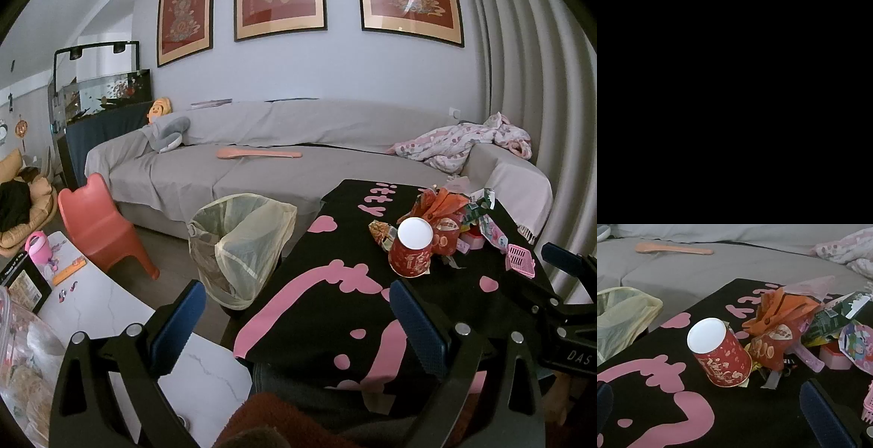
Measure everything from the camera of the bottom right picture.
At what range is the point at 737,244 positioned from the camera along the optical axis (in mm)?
1232

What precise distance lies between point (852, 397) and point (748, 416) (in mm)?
149

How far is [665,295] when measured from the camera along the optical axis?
83.8 cm

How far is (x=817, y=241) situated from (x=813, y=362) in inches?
36.95

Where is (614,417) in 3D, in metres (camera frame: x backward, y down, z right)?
(-0.265, 0.109, -0.153)

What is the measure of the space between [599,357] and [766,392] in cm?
34.2

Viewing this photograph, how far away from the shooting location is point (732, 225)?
1.215 metres

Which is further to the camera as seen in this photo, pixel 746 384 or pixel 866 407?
pixel 746 384

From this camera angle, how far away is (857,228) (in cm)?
97.3

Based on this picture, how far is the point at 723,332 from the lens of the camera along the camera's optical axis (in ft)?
0.898

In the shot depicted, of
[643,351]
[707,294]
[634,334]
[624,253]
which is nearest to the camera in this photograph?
[643,351]

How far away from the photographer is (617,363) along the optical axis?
1.226ft

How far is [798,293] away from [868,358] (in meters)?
0.155

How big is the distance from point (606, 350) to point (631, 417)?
22.2 cm

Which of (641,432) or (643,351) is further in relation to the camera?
(643,351)

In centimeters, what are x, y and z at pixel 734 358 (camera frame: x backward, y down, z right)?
(-29.1, 2.8, 0.0)

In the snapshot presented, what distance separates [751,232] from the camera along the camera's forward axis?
1.188m

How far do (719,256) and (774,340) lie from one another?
79.7 cm

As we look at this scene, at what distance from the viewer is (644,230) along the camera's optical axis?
1.442 metres

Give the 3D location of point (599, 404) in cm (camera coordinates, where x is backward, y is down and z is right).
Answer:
(-8.8, 3.1, -5.8)

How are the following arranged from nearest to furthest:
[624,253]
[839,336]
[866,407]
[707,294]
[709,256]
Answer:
[866,407] < [839,336] < [707,294] < [709,256] < [624,253]

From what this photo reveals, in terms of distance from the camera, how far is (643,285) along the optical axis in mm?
867
